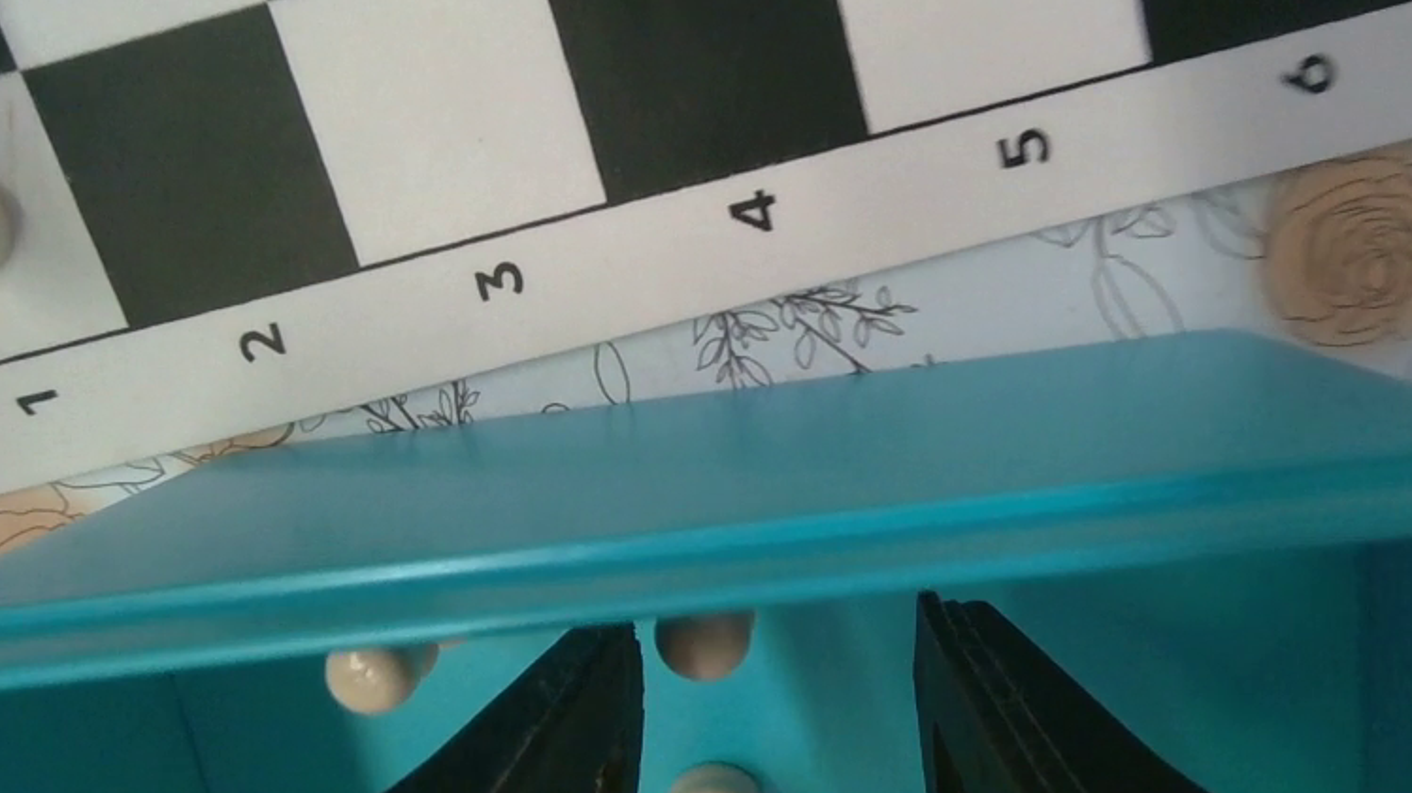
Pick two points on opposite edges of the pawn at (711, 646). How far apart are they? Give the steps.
True size ≈ 1.1 cm
Edge pixels: (656, 646), (751, 646)
Apparent size = 751 - 656 = 95 px
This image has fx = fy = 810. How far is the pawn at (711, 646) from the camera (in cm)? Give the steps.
Distance from the camera = focal length × true size / apparent size = 810 × 1.1 / 95 = 9.4 cm
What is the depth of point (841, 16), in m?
0.105
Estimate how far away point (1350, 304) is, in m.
0.112
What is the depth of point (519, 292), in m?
0.114
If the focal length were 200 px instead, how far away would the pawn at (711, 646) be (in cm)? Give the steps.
Distance from the camera = focal length × true size / apparent size = 200 × 1.1 / 95 = 2.3 cm
